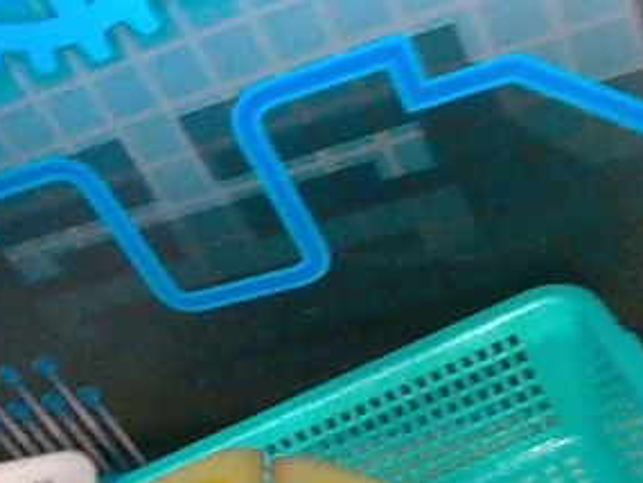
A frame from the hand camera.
distance between point 632,278 and point 197,66 (mm)	304
3D distance between point 276,3 and point 163,145 (mm)	123
straight-line distance point 353,5 to point 441,62 (mm)	59
front-most of point 632,278, point 441,62	point 441,62
point 276,3 depth (from camera) (mm)	471
viewer distance to point 353,5 (mm)	468
measured depth of point 398,188 (mm)	546
